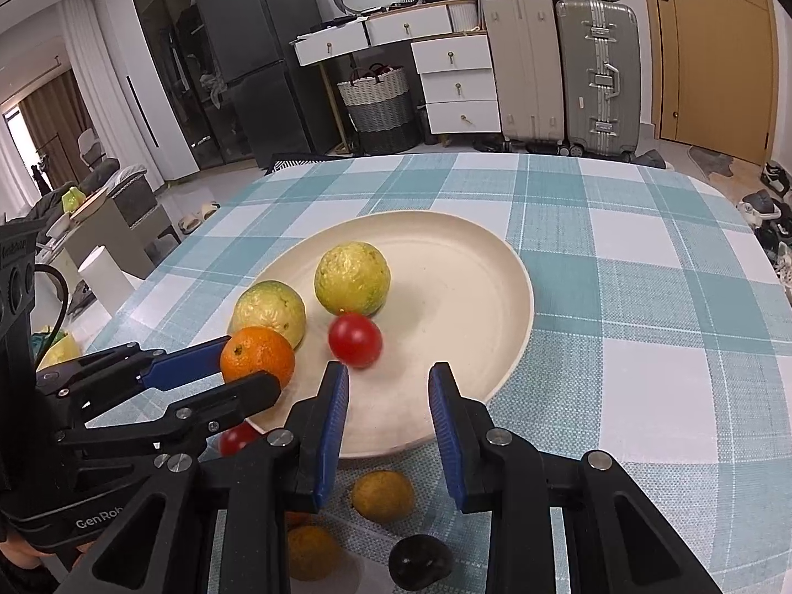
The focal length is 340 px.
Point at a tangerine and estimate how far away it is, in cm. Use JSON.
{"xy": [253, 349], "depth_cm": 14.2}
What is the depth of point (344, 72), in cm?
168.9
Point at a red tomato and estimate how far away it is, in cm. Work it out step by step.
Pixel: (354, 337)
Edge pixels: (329, 327), (380, 353)
Apparent size = √((380 - 329)² + (353 - 327)²) = 57 px
Real size ≈ 3.2 cm
Depth = focal length × real size / apparent size = 340 × 3.2 / 57 = 19.1 cm
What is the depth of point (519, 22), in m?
1.00
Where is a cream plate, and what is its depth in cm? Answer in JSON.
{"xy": [458, 305], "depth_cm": 21.7}
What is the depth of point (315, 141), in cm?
186.1
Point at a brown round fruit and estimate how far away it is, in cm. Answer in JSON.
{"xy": [381, 497], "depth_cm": 12.3}
